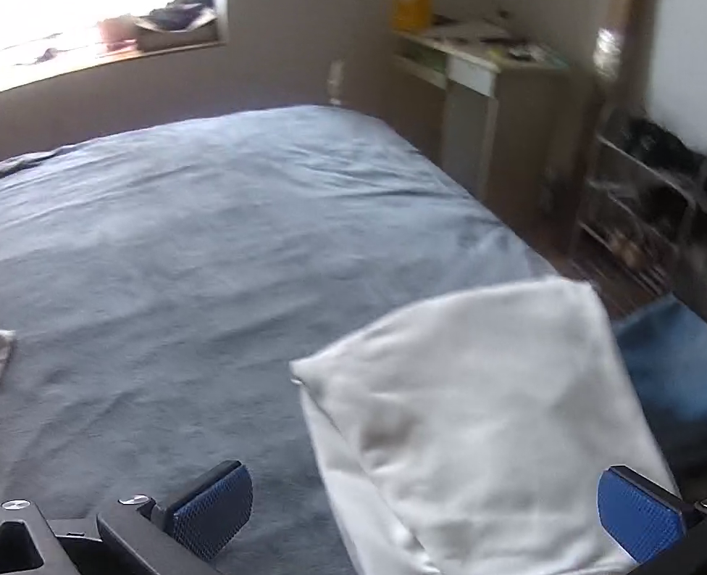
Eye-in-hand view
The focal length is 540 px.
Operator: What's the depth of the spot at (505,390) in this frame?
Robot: 37.5 cm.
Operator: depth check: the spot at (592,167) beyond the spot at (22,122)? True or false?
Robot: False.
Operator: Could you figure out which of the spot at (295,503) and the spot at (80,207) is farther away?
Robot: The spot at (80,207).
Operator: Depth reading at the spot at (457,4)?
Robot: 196.5 cm.
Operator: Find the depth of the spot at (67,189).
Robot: 117.8 cm.
